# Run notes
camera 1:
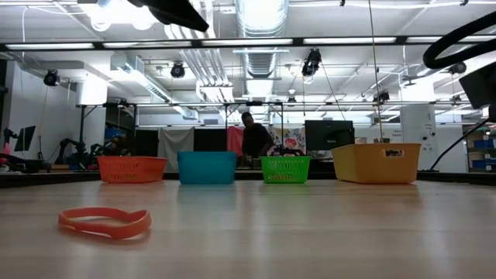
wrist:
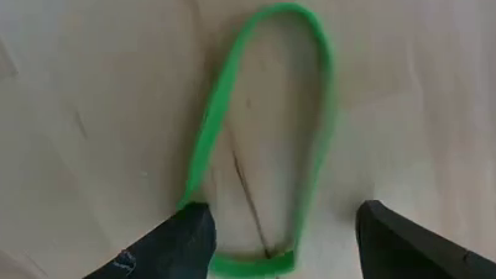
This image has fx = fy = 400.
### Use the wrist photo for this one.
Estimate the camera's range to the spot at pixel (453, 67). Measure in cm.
10.0 centimetres.

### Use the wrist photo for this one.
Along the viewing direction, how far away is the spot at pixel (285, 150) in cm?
10.4 centimetres.

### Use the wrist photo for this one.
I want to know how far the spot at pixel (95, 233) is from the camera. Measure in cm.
10.8 centimetres.

